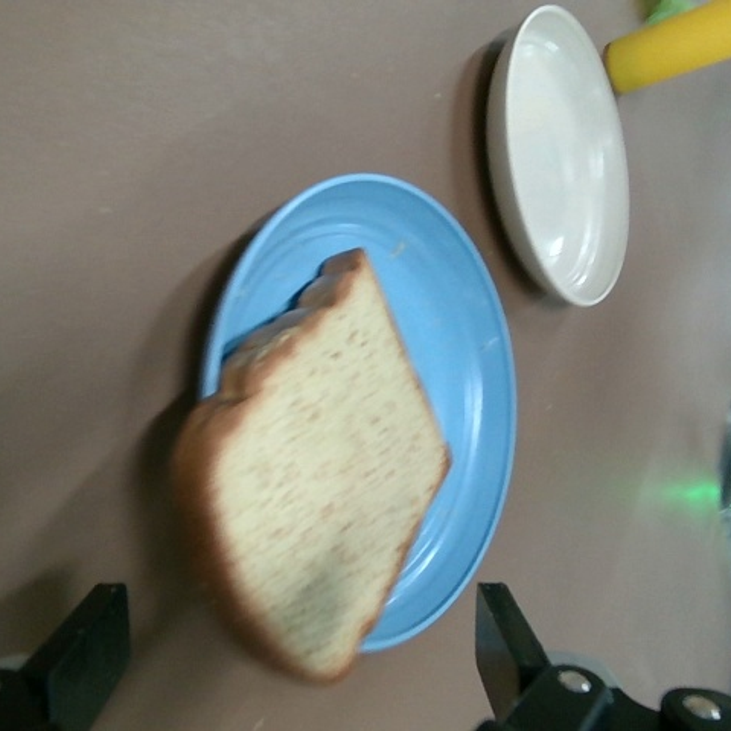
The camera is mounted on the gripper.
### The plate at (433, 274) — how far ahead of the fingertips along the approach axis? Measure in cm. A rough figure will do.
About 15 centimeters

### Along the gripper's forward direction, how far do the fingertips have left to the bread at (311, 465)? Measure in cm. A rough figure will do.
About 4 centimeters

### What would it take, sideways and vertically, for the arm to point at the bread at (311, 465)? Measure in cm. A rough figure will do.
Right: 0 centimeters, up: 3 centimeters

### how far left right up down to get on the plate at (433, 274)
Measure in cm. A rough figure will do.
Right: 6 centimeters, up: 10 centimeters

